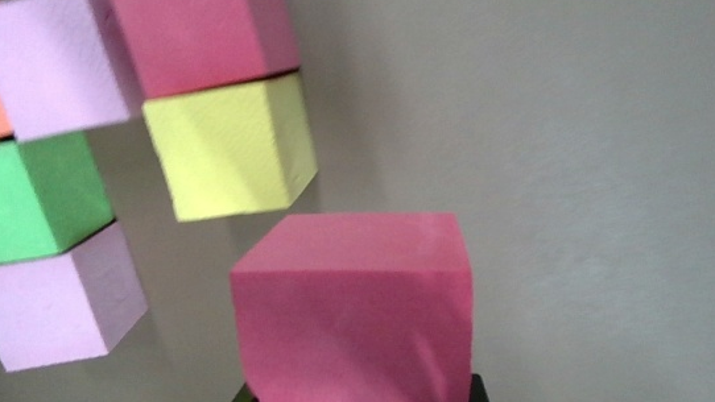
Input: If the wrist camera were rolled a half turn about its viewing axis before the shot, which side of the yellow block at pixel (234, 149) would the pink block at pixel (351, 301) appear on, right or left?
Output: left
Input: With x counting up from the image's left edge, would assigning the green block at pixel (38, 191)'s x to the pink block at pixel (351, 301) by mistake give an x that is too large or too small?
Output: too small
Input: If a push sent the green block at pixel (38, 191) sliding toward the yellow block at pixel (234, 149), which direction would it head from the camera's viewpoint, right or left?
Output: right
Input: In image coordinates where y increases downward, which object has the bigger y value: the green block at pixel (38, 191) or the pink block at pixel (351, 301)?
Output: the pink block
